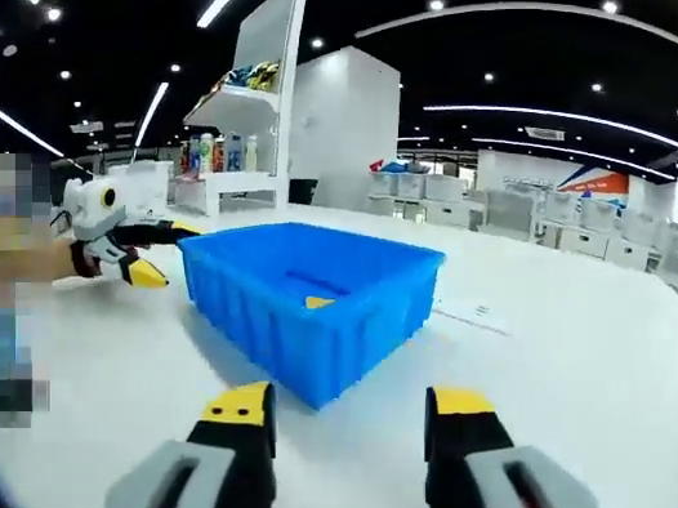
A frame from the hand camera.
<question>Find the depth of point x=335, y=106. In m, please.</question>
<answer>2.722 m</answer>
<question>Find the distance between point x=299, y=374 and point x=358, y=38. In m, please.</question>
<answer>3.641 m</answer>
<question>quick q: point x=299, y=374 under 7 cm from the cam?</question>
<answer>no</answer>
